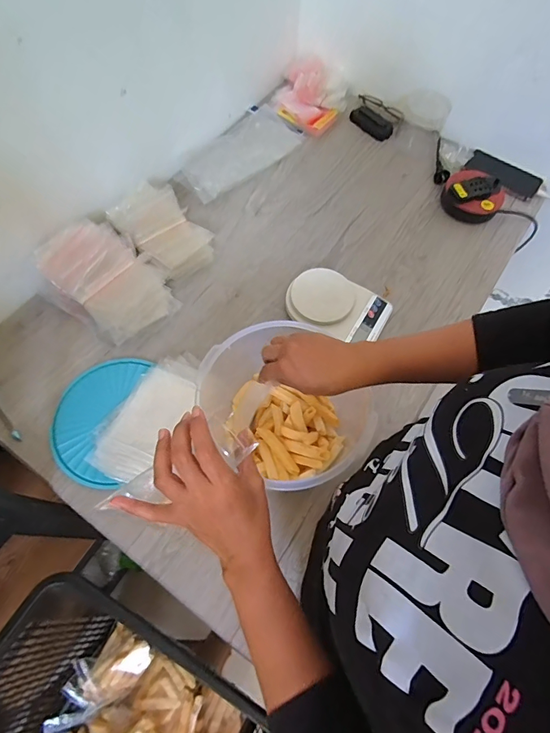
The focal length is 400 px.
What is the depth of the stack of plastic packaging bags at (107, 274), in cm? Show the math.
Edges: (52, 237), (151, 325)
Physical size: about 22.6 cm
Apparent size = sqrt((151 - 52)^2 + (325 - 237)^2) = 132 px
Distance = focal length * physical size / apparent size = 400 * 22.6 / 132 = 68.5 cm
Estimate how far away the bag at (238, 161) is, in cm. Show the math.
Edges: (192, 191), (284, 121)
Physical size: about 25.0 cm
Apparent size = sqrt((284 - 192)^2 + (191 - 121)^2) = 116 px
Distance = focal length * physical size / apparent size = 400 * 25.0 / 116 = 86.2 cm
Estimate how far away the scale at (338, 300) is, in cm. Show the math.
Edges: (289, 285), (386, 325)
Physical size: about 18.9 cm
Apparent size = sqrt((386 - 289)^2 + (325 - 285)^2) = 105 px
Distance = focal length * physical size / apparent size = 400 * 18.9 / 105 = 72.0 cm
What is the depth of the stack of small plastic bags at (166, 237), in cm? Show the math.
Edges: (132, 193), (198, 269)
Physical size: about 19.0 cm
Apparent size = sqrt((198 - 132)^2 + (269 - 193)^2) = 101 px
Distance = focal length * physical size / apparent size = 400 * 19.0 / 101 = 75.2 cm
